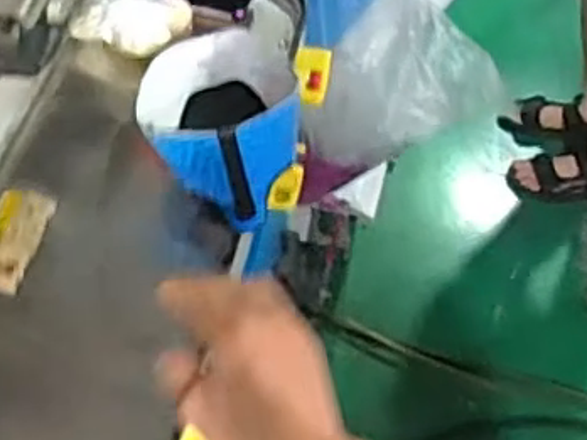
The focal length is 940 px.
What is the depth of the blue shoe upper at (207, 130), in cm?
83.6
